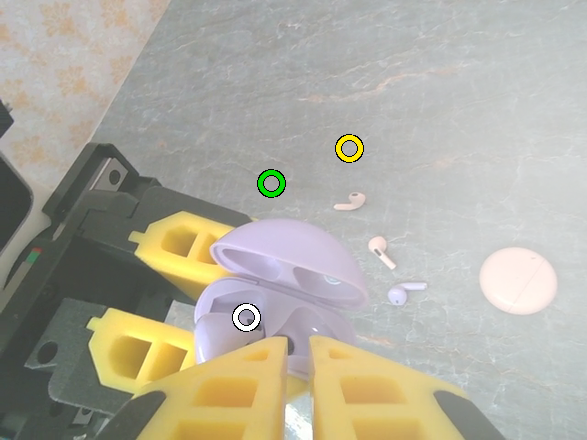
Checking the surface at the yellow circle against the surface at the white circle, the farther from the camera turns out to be the surface at the yellow circle.
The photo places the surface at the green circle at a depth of 16 inches.
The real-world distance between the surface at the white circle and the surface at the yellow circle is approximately 12 inches.
